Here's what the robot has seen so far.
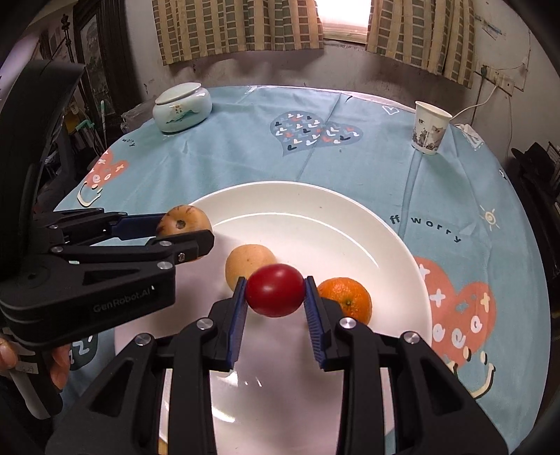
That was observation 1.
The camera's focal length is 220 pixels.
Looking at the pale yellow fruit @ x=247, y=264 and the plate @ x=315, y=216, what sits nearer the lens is the pale yellow fruit.
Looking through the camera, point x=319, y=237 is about 7.8in away.
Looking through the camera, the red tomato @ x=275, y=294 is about 4.0in away.
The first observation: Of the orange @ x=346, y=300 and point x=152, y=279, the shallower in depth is point x=152, y=279.
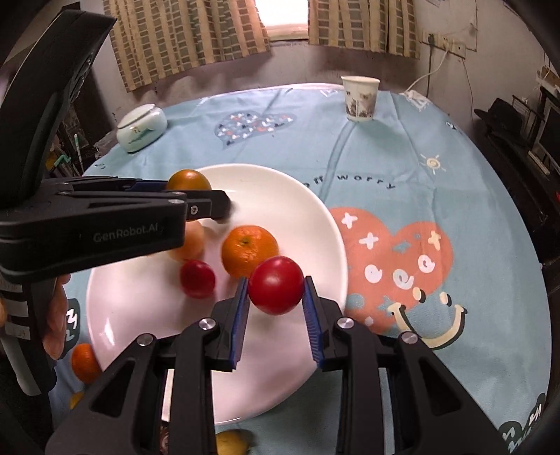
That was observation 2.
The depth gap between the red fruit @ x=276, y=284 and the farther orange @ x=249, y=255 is 2.0in.
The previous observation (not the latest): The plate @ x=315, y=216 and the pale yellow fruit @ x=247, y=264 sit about 3.3in from each other.
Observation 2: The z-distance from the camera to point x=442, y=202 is 7.7in.
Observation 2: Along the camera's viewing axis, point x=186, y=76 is 34.8in out.
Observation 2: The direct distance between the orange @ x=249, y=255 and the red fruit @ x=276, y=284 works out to 2.2in.
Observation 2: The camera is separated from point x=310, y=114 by 14.7in.
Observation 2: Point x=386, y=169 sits 9.8in from the camera.
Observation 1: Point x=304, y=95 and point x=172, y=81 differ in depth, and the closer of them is point x=304, y=95.
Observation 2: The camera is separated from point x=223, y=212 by 8.5in.
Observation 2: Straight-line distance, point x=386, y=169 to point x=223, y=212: 8.2in.
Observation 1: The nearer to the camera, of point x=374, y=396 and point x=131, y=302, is point x=374, y=396.
